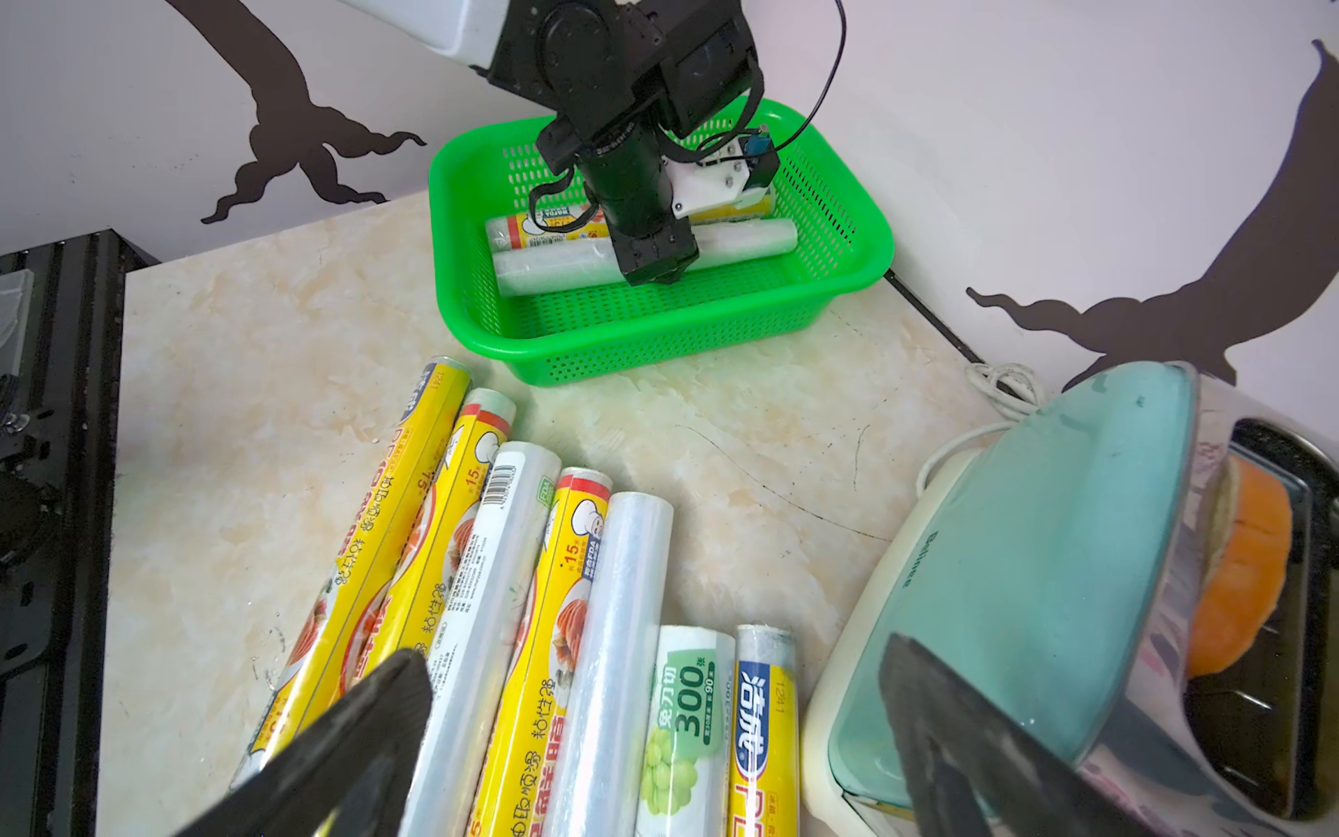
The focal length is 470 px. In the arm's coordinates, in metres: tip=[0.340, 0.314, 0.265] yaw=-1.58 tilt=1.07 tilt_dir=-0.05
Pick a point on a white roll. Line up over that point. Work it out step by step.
White roll: at (593, 803)
Going straight down, the gripper lands at: (626, 723)
Gap right in the image: about -0.016 m
Gap up in the image: about -0.033 m
Image right, in the arm's axes = (cos(yaw), sin(yaw)) = (cos(-1.58), sin(-1.58)) = (-0.009, -1.000)
Image up, in the arm's axes = (-sin(yaw), cos(yaw)) = (1.000, -0.009)
Move = gap right * image right + gap up * image up = -0.016 * (-0.009, -1.000) + (-0.033) * (1.000, -0.009) = (-0.033, 0.016) m
Target = tip + move = (0.340, 0.314) + (-0.033, 0.016) = (0.307, 0.330) m
Length of the move = sqrt((-0.033)^2 + 0.016^2) = 0.037 m
Lined up before the move (within 0.02 m)? 0.037 >= 0.02, so no
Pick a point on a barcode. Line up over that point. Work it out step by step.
Barcode: at (499, 480)
Going straight down, the gripper lands at: (626, 723)
Gap right in the image: about -0.093 m
Gap up in the image: about 0.132 m
Image right, in the arm's axes = (cos(yaw), sin(yaw)) = (cos(-1.58), sin(-1.58)) = (-0.009, -1.000)
Image up, in the arm's axes = (-sin(yaw), cos(yaw)) = (1.000, -0.009)
Move = gap right * image right + gap up * image up = -0.093 * (-0.009, -1.000) + 0.132 * (1.000, -0.009) = (0.133, 0.092) m
Target = tip + move = (0.340, 0.314) + (0.133, 0.092) = (0.473, 0.406) m
Length of the move = sqrt(0.133^2 + 0.092^2) = 0.162 m
Lined up before the move (within 0.02 m)? 0.162 >= 0.02, so no
